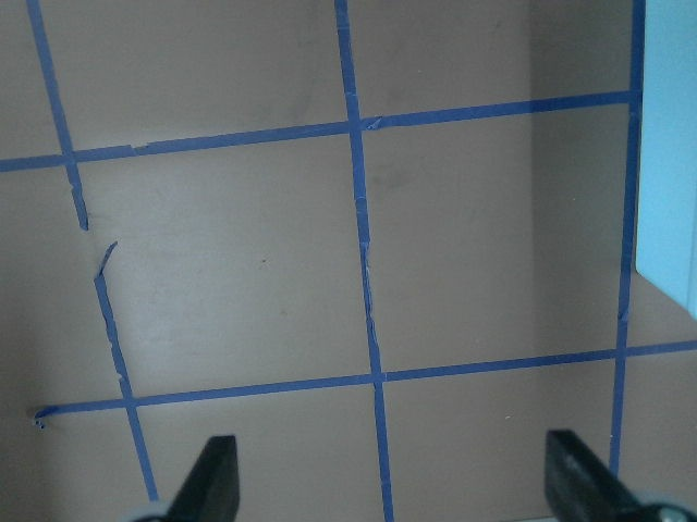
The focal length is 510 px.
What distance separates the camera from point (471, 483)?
1.766ft

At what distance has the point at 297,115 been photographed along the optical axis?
428mm

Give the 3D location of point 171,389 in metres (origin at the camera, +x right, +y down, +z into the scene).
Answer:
(-0.177, 0.128, 0.502)

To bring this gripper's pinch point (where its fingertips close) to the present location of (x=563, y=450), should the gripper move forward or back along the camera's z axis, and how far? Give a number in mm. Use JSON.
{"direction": "back", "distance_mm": 27}

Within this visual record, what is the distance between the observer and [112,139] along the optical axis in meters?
0.43

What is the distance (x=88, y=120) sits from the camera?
1.399ft

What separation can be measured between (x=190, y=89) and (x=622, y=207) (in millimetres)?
390

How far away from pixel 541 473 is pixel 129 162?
51.1 centimetres

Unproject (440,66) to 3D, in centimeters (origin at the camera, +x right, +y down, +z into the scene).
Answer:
(7.4, -16.1, 41.8)

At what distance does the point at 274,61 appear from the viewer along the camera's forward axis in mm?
415

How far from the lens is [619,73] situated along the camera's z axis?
42.1 centimetres

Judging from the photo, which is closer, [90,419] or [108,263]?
[108,263]

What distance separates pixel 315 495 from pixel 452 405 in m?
0.18

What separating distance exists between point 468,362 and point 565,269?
0.13m

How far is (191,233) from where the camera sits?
45.6cm

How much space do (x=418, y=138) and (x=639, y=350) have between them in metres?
0.30

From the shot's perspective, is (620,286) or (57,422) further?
(57,422)

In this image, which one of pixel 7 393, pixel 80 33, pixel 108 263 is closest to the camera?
pixel 80 33

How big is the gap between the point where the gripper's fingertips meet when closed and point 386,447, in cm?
38.9

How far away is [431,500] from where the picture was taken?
1.786 ft

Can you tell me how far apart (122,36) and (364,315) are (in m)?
0.32

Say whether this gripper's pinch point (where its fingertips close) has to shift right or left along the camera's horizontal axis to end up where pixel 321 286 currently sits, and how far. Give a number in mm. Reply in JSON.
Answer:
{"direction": "left", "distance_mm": 39}

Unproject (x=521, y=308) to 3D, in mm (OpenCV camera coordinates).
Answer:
(162, 45, 481)

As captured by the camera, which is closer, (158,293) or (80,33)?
(80,33)

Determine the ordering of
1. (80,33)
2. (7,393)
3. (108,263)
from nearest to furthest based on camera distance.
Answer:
(80,33), (108,263), (7,393)

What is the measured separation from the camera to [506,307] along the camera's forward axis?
0.48 metres

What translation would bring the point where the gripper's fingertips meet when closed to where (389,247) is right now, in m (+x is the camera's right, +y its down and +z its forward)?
(0.023, -0.070, 0.302)
